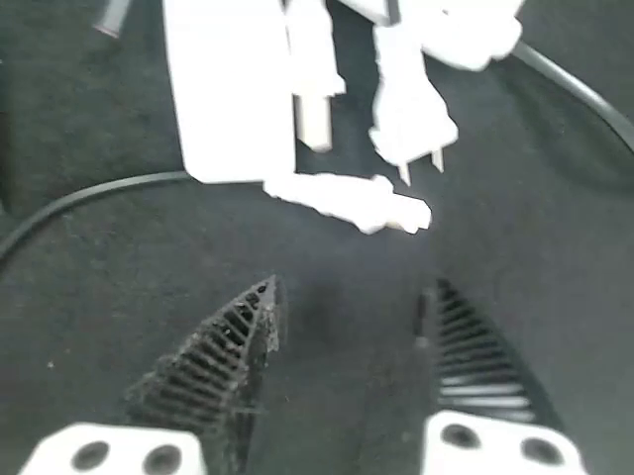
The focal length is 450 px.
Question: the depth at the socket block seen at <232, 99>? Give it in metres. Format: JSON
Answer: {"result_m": 0.125}

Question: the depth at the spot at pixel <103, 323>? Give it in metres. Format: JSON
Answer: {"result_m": 0.162}

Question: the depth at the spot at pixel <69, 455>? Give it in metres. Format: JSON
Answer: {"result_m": 0.071}

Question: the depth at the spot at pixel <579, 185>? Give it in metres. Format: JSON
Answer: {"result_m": 0.191}

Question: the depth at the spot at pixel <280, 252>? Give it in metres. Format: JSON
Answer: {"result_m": 0.169}

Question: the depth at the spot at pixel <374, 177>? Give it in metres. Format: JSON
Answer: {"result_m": 0.165}

